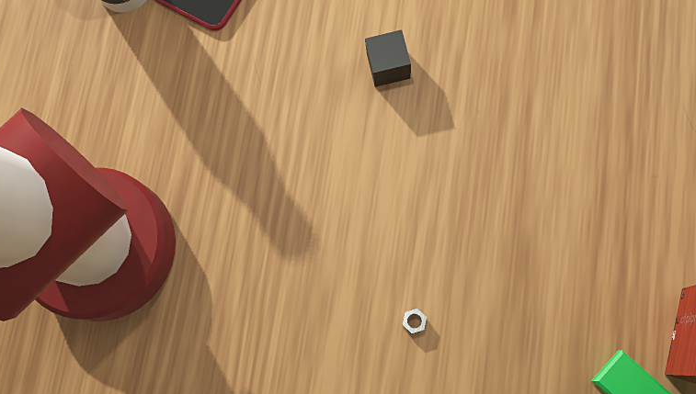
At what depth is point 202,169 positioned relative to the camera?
57.9 cm

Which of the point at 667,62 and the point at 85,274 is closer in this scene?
the point at 85,274

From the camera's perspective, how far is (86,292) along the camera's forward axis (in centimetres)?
52.8

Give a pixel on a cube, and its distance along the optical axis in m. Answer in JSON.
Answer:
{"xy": [388, 58], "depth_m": 0.557}

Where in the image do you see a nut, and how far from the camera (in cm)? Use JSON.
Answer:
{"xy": [420, 315], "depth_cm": 53.2}

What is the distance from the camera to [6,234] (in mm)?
358

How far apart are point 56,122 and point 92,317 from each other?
0.175 m

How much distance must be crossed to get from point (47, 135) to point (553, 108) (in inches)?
14.50

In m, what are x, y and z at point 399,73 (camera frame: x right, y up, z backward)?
(0.040, 0.097, -0.567)

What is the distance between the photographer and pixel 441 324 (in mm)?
538

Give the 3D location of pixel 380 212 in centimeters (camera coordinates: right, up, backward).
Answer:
(2.5, -1.2, -56.0)

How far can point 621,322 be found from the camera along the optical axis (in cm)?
52.9

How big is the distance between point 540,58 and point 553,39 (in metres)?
0.019

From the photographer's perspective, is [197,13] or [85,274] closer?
[85,274]

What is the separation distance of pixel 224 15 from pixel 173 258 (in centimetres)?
20.5

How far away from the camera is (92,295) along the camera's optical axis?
527 millimetres

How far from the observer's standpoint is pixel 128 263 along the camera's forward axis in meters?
0.530

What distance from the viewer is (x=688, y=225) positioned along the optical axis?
541 mm
